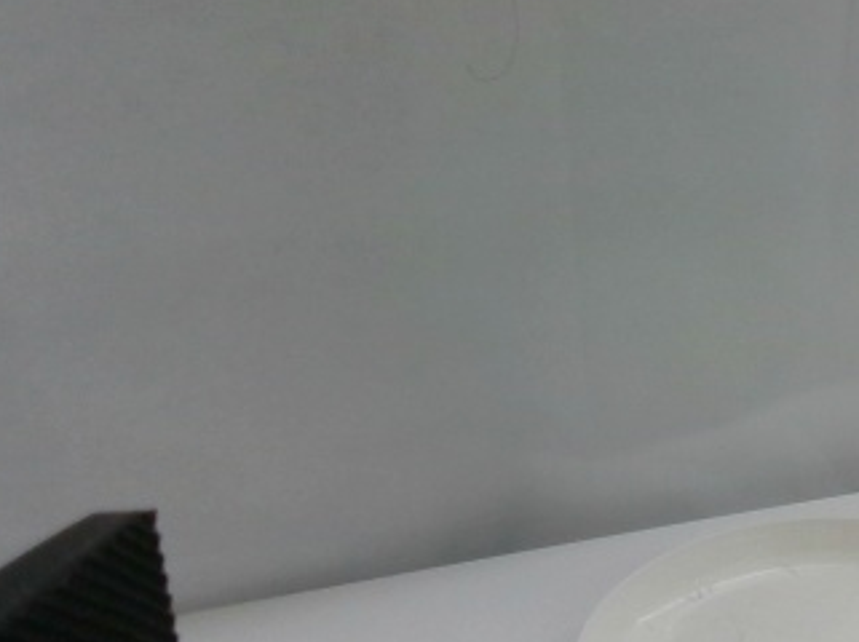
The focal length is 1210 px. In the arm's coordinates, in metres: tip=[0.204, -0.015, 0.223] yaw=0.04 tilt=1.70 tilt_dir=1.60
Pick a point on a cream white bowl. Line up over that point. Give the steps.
Cream white bowl: pixel (825, 640)
Spot straight below the gripper: below the image
Gap right in the image ~ 0.050 m
Gap up in the image ~ 0.341 m
Image right, in the arm's axes = (cos(yaw), sin(yaw)) = (cos(0.04), sin(0.04)) = (0.999, 0.040)
Image up, in the arm's axes = (-sin(yaw), cos(yaw)) = (-0.040, 0.999)
Move = gap right * image right + gap up * image up = 0.050 * (0.999, 0.040) + 0.341 * (-0.040, 0.999) = (0.036, 0.343) m
New position = tip + move = (0.204, -0.015) + (0.036, 0.343) = (0.240, 0.328) m
Distance to move = sqrt(0.036**2 + 0.343**2) = 0.345 m
Already lined up (within 0.02 m)? 0.345 >= 0.02, so no
